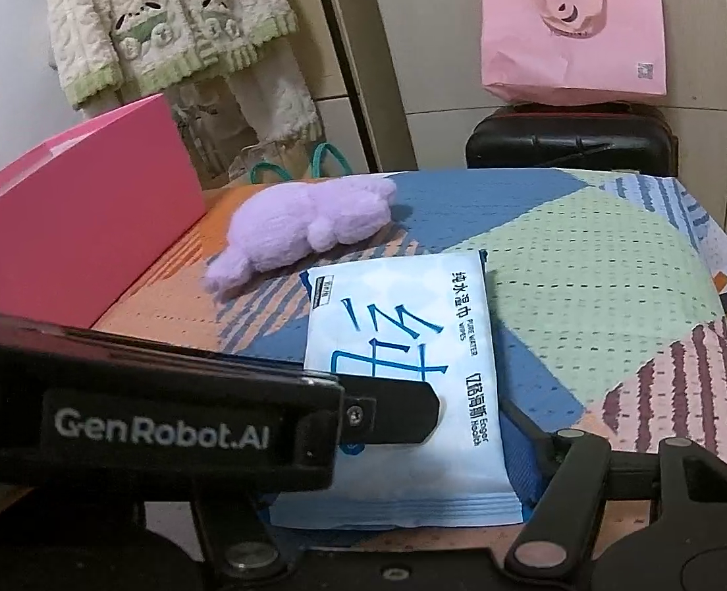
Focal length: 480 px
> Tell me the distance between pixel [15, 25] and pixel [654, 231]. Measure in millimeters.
1642 millimetres
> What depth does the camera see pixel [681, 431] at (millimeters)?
130 millimetres
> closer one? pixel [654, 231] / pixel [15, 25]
pixel [654, 231]
